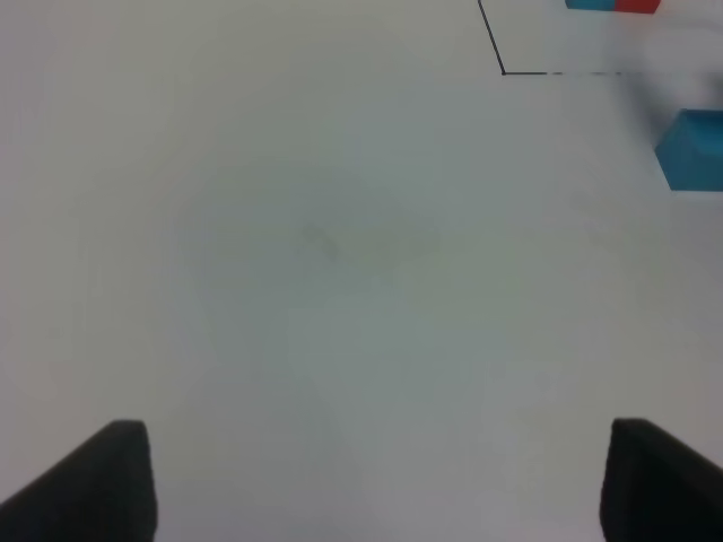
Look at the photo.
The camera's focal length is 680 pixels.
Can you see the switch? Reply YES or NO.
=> NO.
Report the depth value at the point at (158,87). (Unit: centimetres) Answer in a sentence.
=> Looking through the camera, the point at (158,87) is about 48.1 cm away.
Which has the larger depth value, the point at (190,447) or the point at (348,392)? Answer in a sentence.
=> In terms of distance to the camera, between the point at (190,447) and the point at (348,392) the larger belongs to the point at (348,392).
